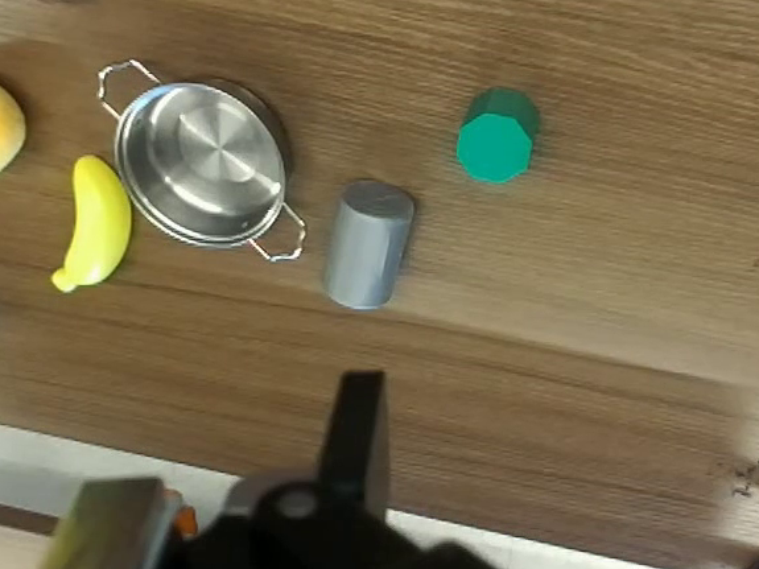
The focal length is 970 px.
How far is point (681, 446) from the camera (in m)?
0.63
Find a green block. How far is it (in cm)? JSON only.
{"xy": [498, 141], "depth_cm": 48.7}
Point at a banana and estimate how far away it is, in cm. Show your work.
Position in the image: (97, 222)
Opposite edges: (85, 286), (109, 165)
Apparent span = √((109 − 85)² + (286 − 165)²) = 123 px
Actual span ≈ 7.7 cm
Depth = focal length × actual span / apparent span = 970 × 7.7 / 123 = 60.7 cm
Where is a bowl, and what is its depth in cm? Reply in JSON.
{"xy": [199, 165], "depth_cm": 56.7}
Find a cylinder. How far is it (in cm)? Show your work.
Position in the image: (367, 247)
Opposite edges: (351, 309), (386, 182)
Apparent span = √((386 − 351)² + (309 − 182)²) = 132 px
Actual span ≈ 7.4 cm
Depth = focal length × actual span / apparent span = 970 × 7.4 / 132 = 54.4 cm
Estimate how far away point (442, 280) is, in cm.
58.8
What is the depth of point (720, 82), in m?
0.50
